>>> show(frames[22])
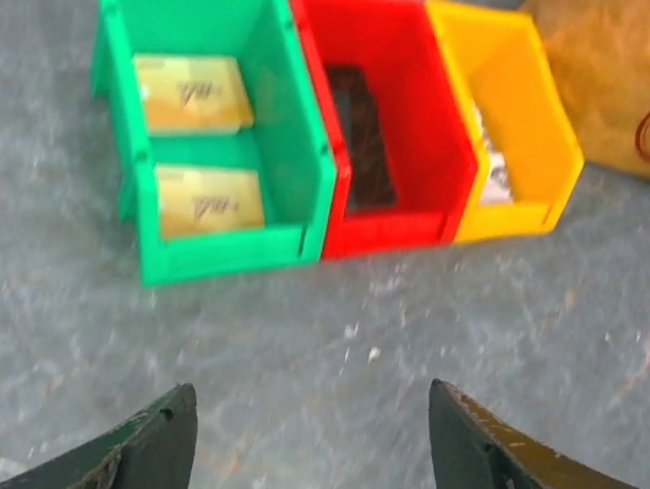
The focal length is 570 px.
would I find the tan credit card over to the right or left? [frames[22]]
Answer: Left.
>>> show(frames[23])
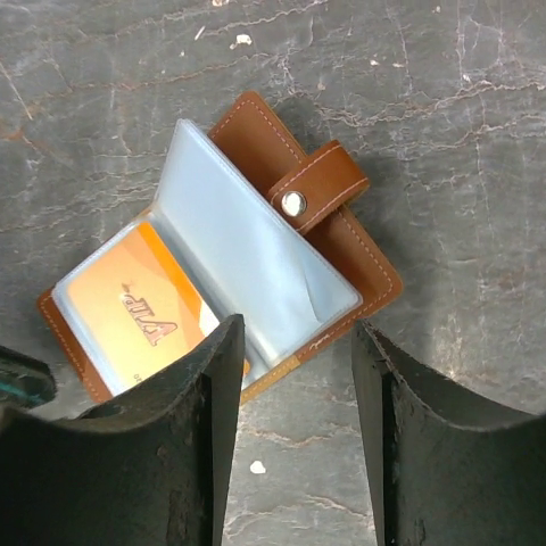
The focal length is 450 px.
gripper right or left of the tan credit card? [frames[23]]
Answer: Right.
